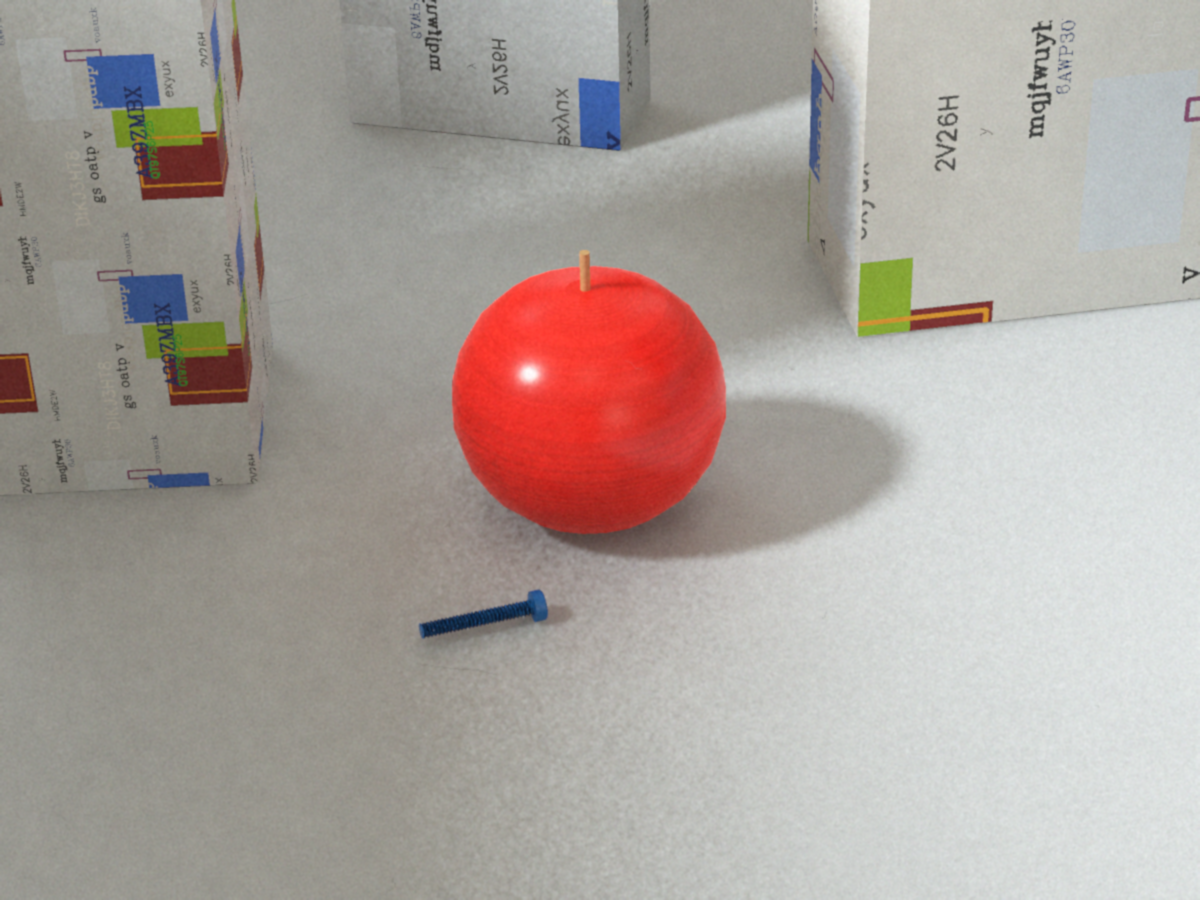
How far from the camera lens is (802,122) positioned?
0.836 metres

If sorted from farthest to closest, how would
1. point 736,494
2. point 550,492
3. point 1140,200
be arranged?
1. point 1140,200
2. point 736,494
3. point 550,492

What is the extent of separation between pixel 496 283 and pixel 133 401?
0.457ft

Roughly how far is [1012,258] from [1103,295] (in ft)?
0.105

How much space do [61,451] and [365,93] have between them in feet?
0.725

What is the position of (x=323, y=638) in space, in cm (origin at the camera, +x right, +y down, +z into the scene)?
(-6.6, 4.5, 61.1)

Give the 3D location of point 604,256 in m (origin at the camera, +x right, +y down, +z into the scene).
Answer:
(0.001, -0.058, 0.764)

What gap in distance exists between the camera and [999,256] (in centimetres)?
71.4

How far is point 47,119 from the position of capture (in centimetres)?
60.6

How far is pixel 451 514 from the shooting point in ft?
2.142

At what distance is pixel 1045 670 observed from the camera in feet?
1.949

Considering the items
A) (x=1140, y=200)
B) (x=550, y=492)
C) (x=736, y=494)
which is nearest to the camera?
(x=550, y=492)

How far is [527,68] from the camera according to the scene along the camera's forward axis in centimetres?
81.3

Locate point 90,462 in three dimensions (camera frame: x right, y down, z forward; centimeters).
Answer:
(-13.1, 0.3, 66.0)

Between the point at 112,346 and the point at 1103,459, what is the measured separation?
0.841ft

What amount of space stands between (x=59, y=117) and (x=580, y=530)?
6.28 inches

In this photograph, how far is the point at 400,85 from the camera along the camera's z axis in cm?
82.9

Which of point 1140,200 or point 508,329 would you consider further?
point 1140,200

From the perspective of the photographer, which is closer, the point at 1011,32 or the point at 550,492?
the point at 550,492

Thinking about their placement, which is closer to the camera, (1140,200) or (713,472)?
(713,472)

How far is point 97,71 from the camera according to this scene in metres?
0.600

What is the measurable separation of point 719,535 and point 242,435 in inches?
4.94

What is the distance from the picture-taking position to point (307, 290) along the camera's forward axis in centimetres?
75.1
